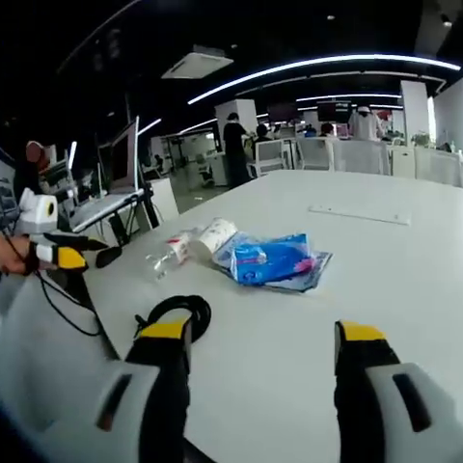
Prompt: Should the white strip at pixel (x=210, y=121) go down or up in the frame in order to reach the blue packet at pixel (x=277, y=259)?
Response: down

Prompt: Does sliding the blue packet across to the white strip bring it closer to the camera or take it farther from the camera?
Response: farther

